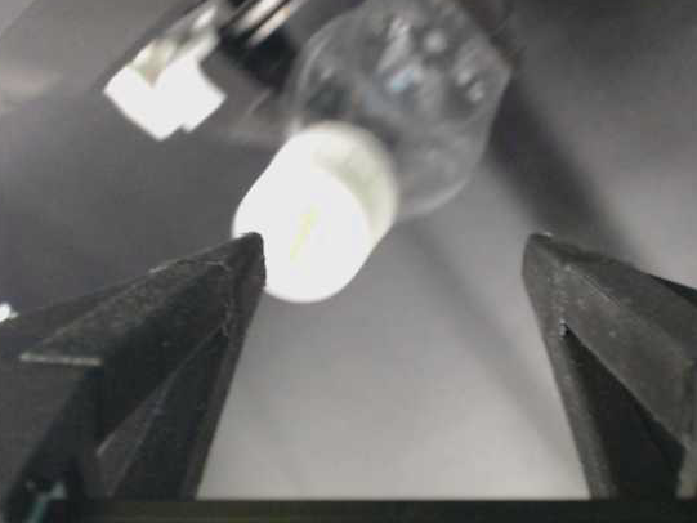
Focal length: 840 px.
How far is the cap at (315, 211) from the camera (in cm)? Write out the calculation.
Physical span ≈ 3.3 cm
Endpoints: (263, 172), (371, 253)
Apparent span = √((371 − 263)² + (253 − 172)²) = 135 px
Depth = focal length × physical span ÷ apparent span = 840 × 3.3 ÷ 135 = 20.5 cm
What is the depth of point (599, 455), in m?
0.12
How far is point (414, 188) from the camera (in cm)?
24.6
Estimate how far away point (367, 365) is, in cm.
46.0
